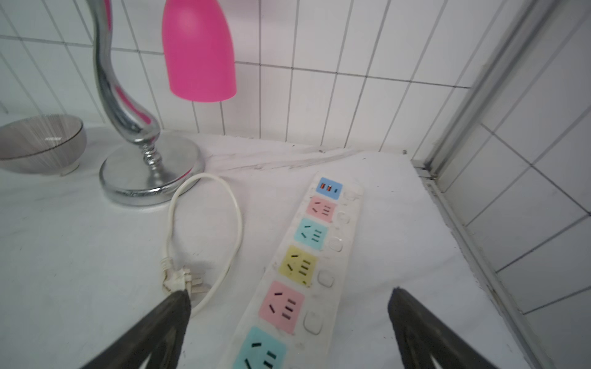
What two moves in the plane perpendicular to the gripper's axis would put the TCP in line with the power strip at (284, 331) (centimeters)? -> Go 0.3 cm left and 9.6 cm down.
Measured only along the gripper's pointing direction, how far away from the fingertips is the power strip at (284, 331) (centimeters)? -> That'd be 4.3 cm.
